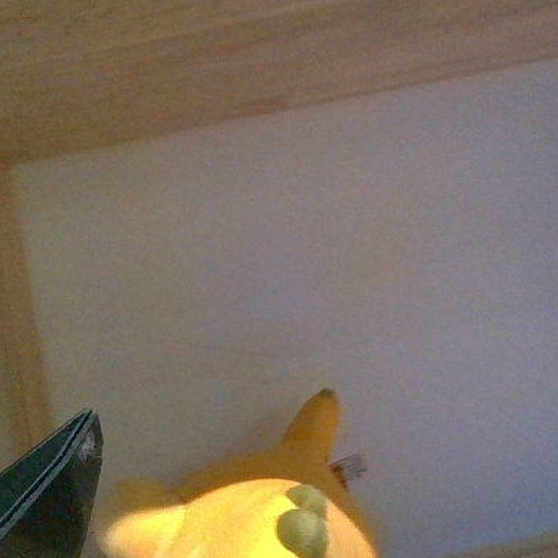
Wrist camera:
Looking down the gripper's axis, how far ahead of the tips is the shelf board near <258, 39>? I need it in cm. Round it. 29 centimetres
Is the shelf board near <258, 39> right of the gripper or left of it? Left
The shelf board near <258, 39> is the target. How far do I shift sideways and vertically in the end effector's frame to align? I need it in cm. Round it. 2 centimetres to the left, 4 centimetres up
